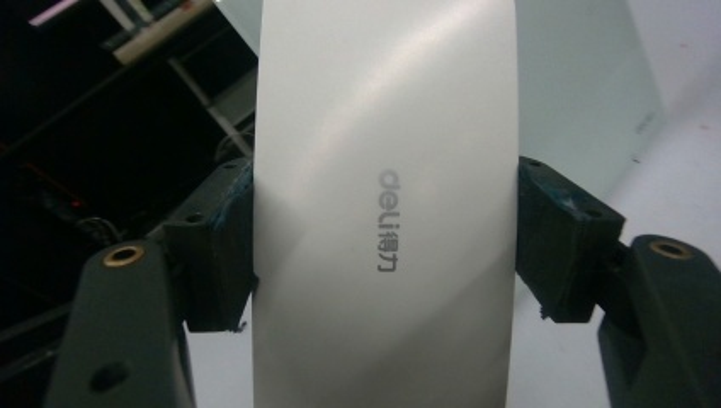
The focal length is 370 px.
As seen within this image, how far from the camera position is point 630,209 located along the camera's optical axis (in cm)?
24.1

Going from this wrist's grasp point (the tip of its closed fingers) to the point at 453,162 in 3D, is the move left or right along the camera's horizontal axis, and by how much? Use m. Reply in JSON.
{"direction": "right", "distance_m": 0.019}

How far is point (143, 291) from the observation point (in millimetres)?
62

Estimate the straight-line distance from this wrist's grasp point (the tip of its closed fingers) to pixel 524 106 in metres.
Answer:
0.152

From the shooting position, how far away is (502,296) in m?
0.096

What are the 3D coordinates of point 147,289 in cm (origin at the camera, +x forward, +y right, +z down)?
(6.3, -3.7, 1.5)

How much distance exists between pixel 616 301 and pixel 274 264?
0.250 ft

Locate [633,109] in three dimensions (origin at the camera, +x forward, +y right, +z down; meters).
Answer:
(0.256, 0.191, -0.066)

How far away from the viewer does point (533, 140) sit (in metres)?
0.222

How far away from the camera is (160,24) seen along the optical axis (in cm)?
107.5

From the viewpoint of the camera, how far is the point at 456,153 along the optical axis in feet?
0.309

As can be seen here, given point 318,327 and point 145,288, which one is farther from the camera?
point 318,327

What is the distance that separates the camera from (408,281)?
0.312 ft

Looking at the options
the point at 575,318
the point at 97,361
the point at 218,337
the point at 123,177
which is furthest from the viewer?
the point at 123,177

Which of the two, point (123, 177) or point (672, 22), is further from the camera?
point (123, 177)

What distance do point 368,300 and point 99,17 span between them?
143.2cm

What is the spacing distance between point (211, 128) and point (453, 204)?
170.3 cm

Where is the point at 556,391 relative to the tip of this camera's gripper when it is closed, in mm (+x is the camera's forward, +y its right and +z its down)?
(88, 100, 105)

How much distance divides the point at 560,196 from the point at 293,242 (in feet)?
0.211

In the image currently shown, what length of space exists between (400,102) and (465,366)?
0.071 metres

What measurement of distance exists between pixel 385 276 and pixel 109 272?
0.059m

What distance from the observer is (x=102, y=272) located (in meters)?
0.067

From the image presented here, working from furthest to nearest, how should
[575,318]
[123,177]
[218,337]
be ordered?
[123,177] → [218,337] → [575,318]

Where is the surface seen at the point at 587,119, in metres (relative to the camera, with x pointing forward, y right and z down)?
(0.239, 0.148, -0.055)

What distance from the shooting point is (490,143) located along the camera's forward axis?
3.72 inches

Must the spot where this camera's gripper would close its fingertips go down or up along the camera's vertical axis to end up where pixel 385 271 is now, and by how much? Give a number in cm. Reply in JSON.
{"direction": "down", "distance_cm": 2.2}

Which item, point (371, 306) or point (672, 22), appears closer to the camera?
point (371, 306)
